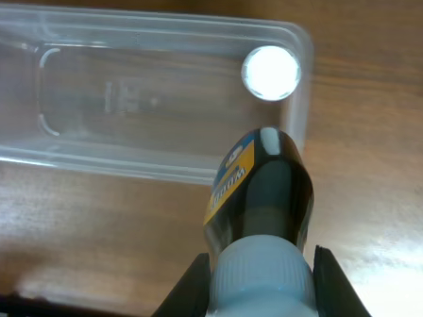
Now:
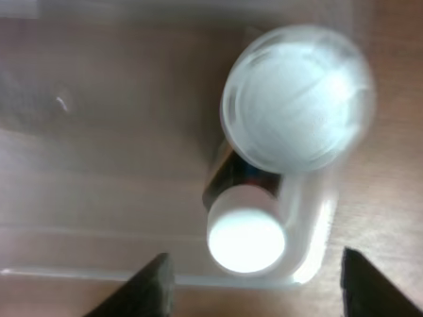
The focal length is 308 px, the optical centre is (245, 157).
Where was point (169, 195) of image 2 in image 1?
[213, 166]
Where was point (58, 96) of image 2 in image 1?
[151, 100]
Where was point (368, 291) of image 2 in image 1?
on the gripper
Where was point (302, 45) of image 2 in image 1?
[277, 53]
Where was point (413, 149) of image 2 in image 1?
[377, 138]
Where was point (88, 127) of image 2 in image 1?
[167, 119]
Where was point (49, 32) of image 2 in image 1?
[152, 62]
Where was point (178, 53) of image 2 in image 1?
[225, 74]
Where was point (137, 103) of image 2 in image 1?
[198, 104]
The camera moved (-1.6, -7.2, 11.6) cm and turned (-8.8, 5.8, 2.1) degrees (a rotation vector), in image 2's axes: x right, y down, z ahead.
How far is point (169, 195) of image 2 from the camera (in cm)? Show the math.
Match in image 1: (213, 166)
Lens distortion: small
Without the rotation = (213, 166) rotated by (8.8, -5.8, -2.1) degrees = (180, 120)
Parallax in y = 120 − 195 = -75 px
Pixels from centre = 120 − 157 = -37 px
Depth = (focal length × move down − pixels from centre × move ahead) / parallax = (308 × (-7.2) − (-37) × 11.6) / (-75) = (-2217.6 − (-429.2)) / (-75) = -1788.4 / (-75) = 23.8 cm
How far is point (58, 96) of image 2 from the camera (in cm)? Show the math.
Match in image 1: (151, 100)
Lens distortion: small
Without the rotation = (151, 100) rotated by (8.8, -5.8, -2.1) degrees = (108, 50)
Parallax in x = 108 − 58 = 50 px
Pixels from centre = 108 − 245 = -137 px
Depth = (focal length × move right − pixels from centre × move ahead) / parallax = (308 × (-1.6) − (-137) × 11.6) / 50 = (-492.8 − (-1589.2)) / 50 = 1096.4 / 50 = 21.9 cm
